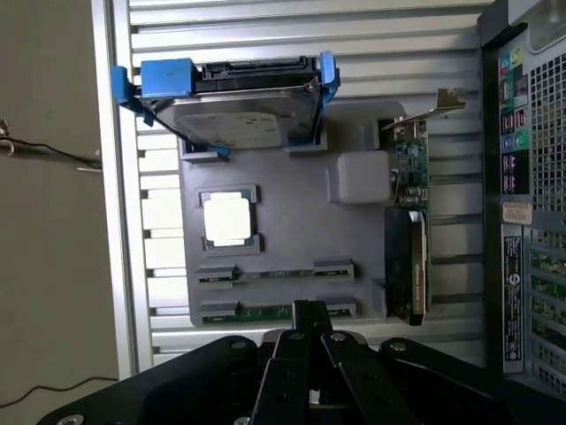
Operator: Range to pixel column 21, row 356? Give it in cm. Format: JSON
Robot: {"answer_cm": 131.8}
Operator: Which is farther away in this picture, pixel column 42, row 173 or pixel column 533, row 130? Format: JSON
Robot: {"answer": "pixel column 42, row 173"}
Operator: How far away from the viewer does pixel column 80, row 154 sit? Give it in cm. Format: JSON
Robot: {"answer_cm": 124.3}
Operator: Pixel column 521, row 336 is how far from the camera? Give it in cm. Format: JSON
Robot: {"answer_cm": 32.6}
Operator: Distance of pixel column 42, row 173 relative to pixel column 80, row 154? Give it in cm. Format: JSON
Robot: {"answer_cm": 16.7}
